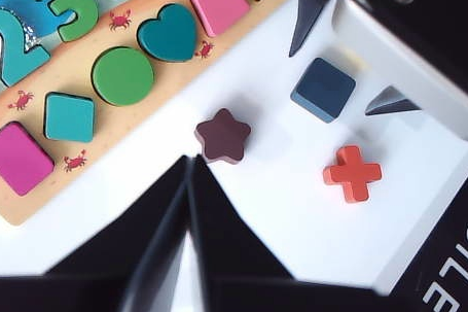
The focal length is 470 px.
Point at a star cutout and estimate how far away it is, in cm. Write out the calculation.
Location: (222, 136)
Endpoints: (211, 119), (239, 160)
Apparent size = sqrt((239 - 211)^2 + (160 - 119)^2) = 50 px
Actual size: about 2.9 cm
Depth = focal length * actual size / apparent size = 470 * 2.9 / 50 = 27.3 cm
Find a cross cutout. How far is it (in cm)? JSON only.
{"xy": [353, 173], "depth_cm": 28.0}
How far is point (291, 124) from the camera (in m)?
0.295
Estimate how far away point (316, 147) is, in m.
0.293
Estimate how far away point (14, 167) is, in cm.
23.8
